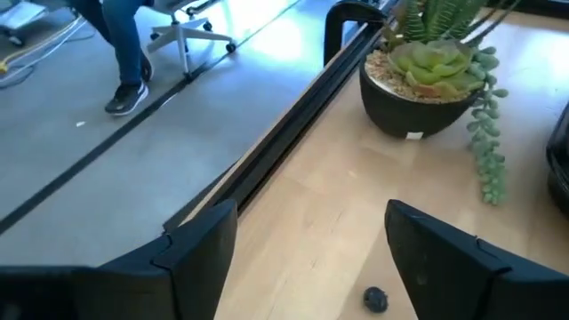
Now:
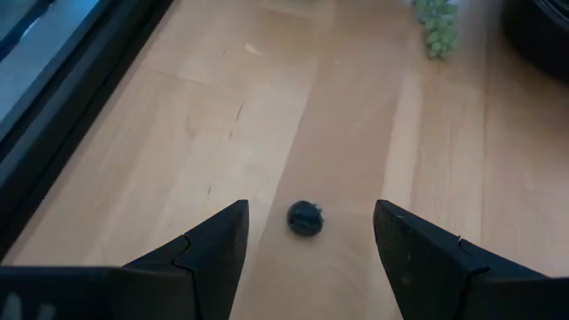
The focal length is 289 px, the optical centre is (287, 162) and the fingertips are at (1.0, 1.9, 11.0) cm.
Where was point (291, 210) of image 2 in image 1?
[367, 292]
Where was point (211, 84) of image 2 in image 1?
[323, 193]
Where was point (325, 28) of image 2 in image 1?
[407, 167]
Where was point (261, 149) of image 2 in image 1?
[351, 245]
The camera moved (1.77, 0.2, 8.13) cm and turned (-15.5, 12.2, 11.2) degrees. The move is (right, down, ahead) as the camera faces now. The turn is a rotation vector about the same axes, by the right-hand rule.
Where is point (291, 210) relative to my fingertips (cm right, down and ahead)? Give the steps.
Same point in image 1: (367, 292)
Lens distortion: small
Corrected for the turn = (367, 292) rotated by (15.5, -12.2, -11.2) degrees = (314, 193)
Disparity in x = 314 - 291 = 23 px
Pixels from centre = 314 - 287 = 27 px
Depth = (focal length * move right - pixels from centre * move ahead) / disparity = (289 * 1.77 - 27 * 8.13) / 23 = (511.53 - 219.51) / 23 = 292.02 / 23 = 12.7 cm
Right of the camera = (x - centre x) * depth / focal length = (291 - 287) * 12.7 / 289 = 0.2 cm
Down from the camera = (y - centre y) * depth / focal length = (210 - 162) * 12.7 / 289 = 2.1 cm
From the fingertips = (right, down, depth) - fingertips = (0.2, 2.1, 12.7) - (1.0, 1.9, 11.0) = (-0.8, 0.2, 1.7) cm
If I closed now, would that point be between the fingertips? no
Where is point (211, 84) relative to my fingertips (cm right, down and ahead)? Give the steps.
Same point in image 1: (323, 193)
Lens distortion: small
Corrected for the turn = (323, 193) rotated by (15.5, -12.2, -11.2) degrees = (259, 113)
Disparity in x = 259 - 211 = 48 px
Pixels from centre = 259 - 287 = -28 px
Depth = (focal length * move right - pixels from centre * move ahead) / disparity = (289 * 1.77 - (-28) * 8.13) / 48 = (511.53 - (-227.64)) / 48 = 739.17 / 48 = 15.4 cm
Right of the camera = (x - centre x) * depth / focal length = (211 - 287) * 15.4 / 289 = -4.0 cm
Down from the camera = (y - centre y) * depth / focal length = (84 - 162) * 15.4 / 289 = -4.2 cm
From the fingertips = (right, down, depth) - fingertips = (-4.0, -4.2, 15.4) - (1.0, 1.9, 11.0) = (-5.0, -6.1, 4.4) cm
If I closed now, would that point be between the fingertips? no
